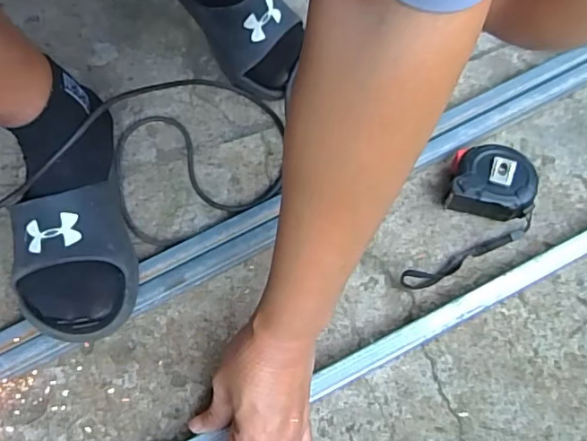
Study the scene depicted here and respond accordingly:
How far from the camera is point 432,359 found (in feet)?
1.625

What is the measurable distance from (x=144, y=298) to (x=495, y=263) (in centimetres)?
35.0

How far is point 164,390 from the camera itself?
473 mm

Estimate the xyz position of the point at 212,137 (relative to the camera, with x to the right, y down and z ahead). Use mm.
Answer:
(-95, -97, 612)

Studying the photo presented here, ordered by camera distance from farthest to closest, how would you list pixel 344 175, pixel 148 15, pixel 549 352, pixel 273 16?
pixel 148 15
pixel 273 16
pixel 549 352
pixel 344 175

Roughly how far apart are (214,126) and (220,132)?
0.011 m

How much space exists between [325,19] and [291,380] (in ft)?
0.841

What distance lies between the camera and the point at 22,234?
0.475 m

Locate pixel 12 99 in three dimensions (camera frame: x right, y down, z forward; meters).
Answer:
(-0.221, -0.095, 0.401)

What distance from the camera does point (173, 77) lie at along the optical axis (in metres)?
0.660

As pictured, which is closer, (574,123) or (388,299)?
(388,299)

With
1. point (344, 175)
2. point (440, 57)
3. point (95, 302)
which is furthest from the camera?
point (95, 302)

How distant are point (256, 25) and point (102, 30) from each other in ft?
0.751

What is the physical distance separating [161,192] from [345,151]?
338mm

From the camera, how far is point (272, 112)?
628 mm

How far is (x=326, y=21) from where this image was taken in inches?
10.70

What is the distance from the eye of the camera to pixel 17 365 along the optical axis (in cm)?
45.8

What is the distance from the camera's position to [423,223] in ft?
1.848

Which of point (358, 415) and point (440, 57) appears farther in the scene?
point (358, 415)

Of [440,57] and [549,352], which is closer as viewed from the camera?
[440,57]

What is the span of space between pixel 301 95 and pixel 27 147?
32.2cm

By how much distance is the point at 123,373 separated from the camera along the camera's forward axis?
1.569ft

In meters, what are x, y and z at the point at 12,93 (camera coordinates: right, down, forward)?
(-0.219, -0.099, 0.396)
